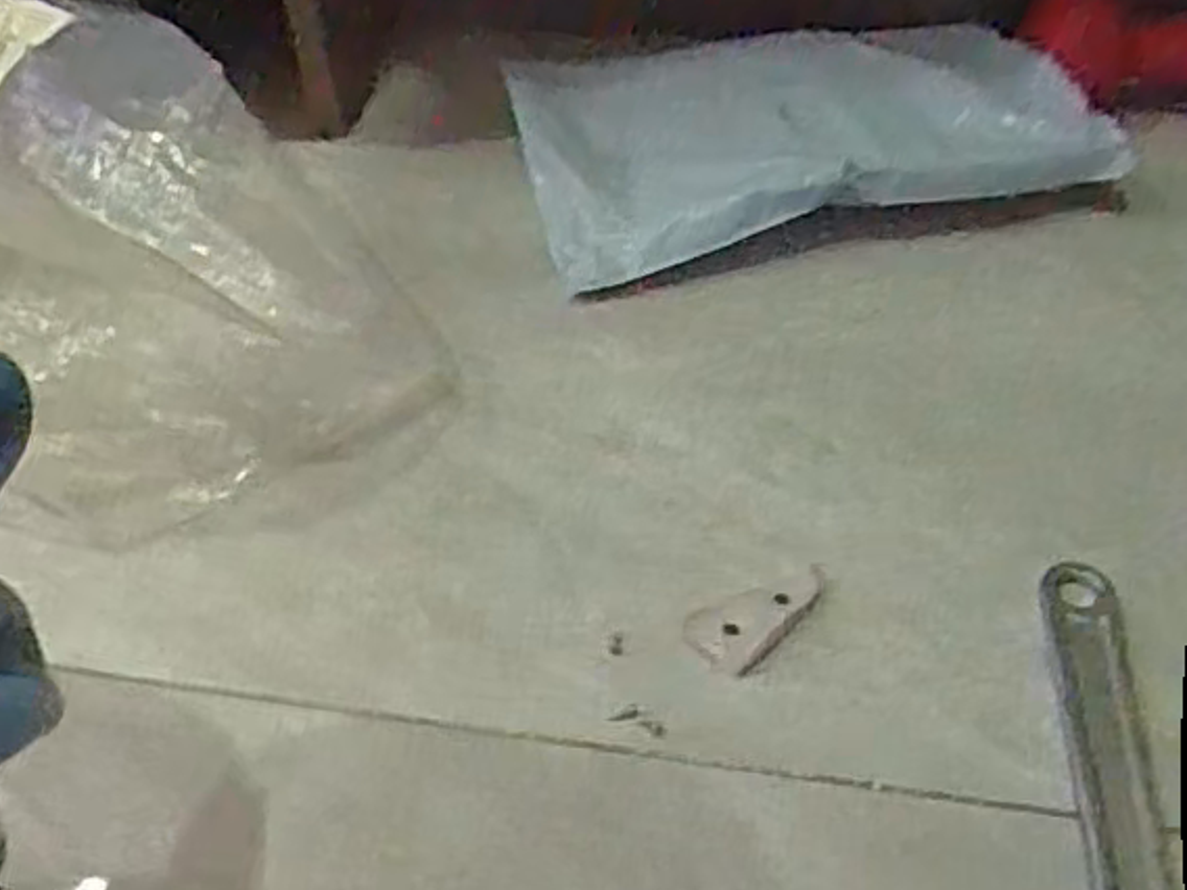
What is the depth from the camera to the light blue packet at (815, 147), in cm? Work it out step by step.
Edge pixels: (545, 246), (1121, 126)
Physical size across the view ≈ 31.7 cm
Size in the image = √((1121 - 545)² + (246 - 126)²) = 588 px
Focal length ≈ 1250 px
Distance from the camera = focal length × physical size / size in the image = 1250 × 31.7 / 588 = 67.4 cm
